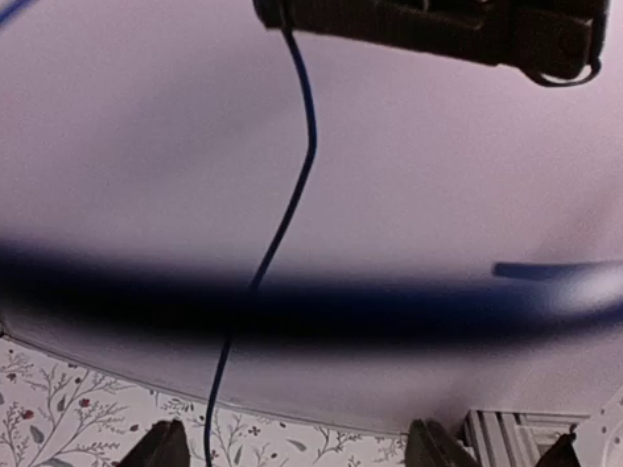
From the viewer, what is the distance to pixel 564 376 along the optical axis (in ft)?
1.78

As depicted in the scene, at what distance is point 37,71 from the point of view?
0.44m

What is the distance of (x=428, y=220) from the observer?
47.1 centimetres

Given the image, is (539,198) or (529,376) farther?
(529,376)

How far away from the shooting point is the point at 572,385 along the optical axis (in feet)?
1.80

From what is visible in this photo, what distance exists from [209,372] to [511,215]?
0.43 metres

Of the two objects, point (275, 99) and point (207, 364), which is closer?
point (275, 99)

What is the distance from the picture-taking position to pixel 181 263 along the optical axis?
1.697ft

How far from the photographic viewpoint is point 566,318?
506mm

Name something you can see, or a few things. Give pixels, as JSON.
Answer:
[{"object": "blue strand", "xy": [279, 232]}]

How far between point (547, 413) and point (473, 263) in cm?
30.0

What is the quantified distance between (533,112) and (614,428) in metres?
0.31

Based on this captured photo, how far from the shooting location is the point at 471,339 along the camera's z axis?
52.5cm

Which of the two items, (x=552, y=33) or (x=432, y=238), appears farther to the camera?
(x=432, y=238)

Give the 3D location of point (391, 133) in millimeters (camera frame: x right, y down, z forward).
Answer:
(80, -99, 439)

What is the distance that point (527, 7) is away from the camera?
0.11m

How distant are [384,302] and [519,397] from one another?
261 mm

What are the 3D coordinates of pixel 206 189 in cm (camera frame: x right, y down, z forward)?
(-11.4, -4.8, 47.9)
